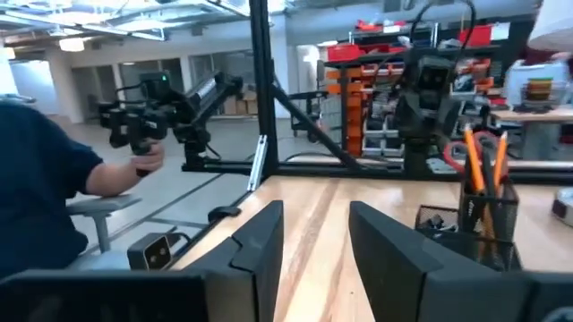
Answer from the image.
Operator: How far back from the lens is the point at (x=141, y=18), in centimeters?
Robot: 506.6 centimeters
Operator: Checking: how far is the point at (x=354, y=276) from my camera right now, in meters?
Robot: 0.361 meters
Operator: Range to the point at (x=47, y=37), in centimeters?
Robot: 473.1 centimeters
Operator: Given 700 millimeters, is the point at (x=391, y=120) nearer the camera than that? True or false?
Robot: True
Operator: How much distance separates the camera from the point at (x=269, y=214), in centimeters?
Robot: 9.0 centimeters
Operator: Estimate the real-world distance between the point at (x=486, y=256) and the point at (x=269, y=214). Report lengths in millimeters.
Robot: 357 millimeters
